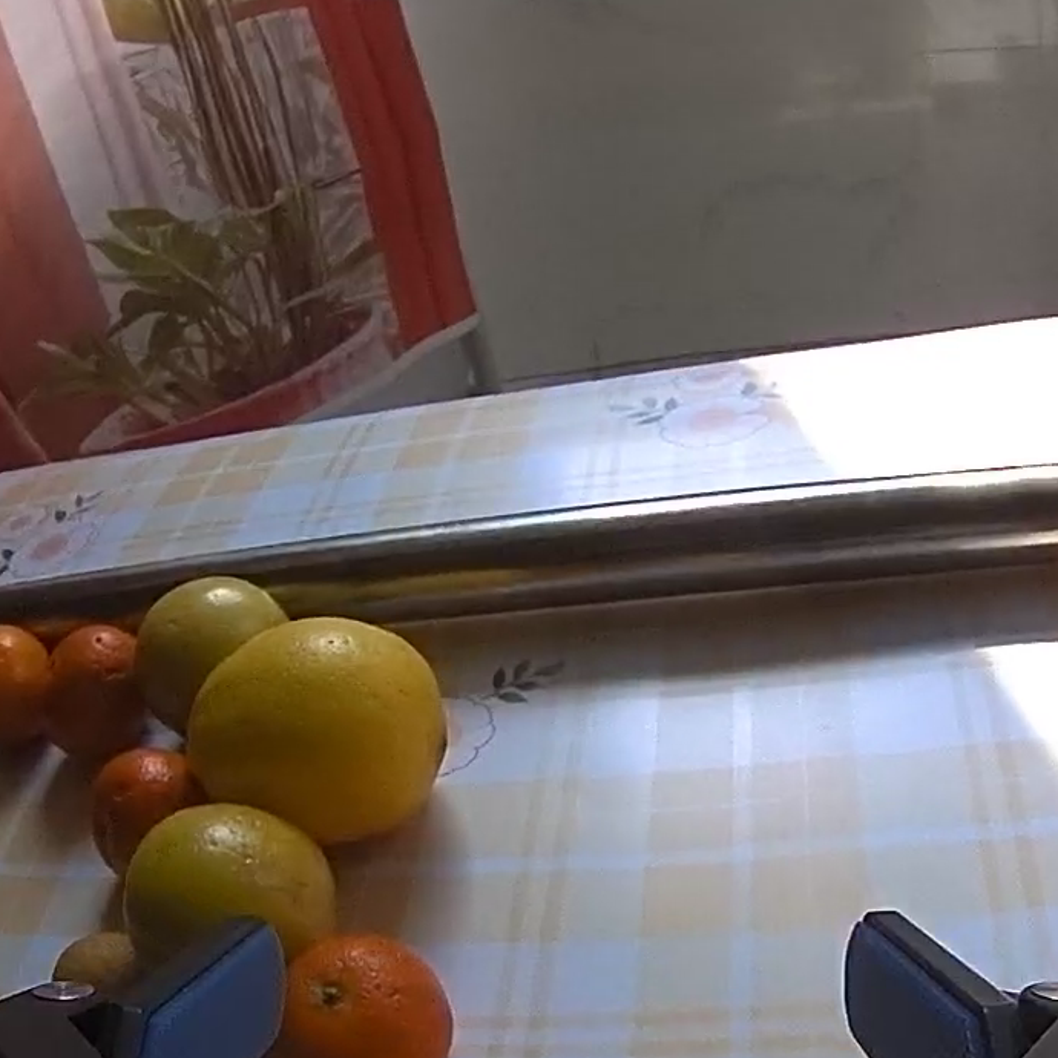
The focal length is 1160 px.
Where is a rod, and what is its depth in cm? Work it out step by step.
Position in the image: (876, 528)
Edges: (651, 500), (660, 596)
Span in the image = sqrt((660 - 651)**2 + (596 - 500)**2) = 96 px
Actual span ~ 2.7 cm
Depth = focal length * actual span / span in the image = 1160 * 2.7 / 96 = 32.6 cm
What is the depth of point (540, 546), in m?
0.321
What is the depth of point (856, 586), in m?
0.316
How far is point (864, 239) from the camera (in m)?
1.316
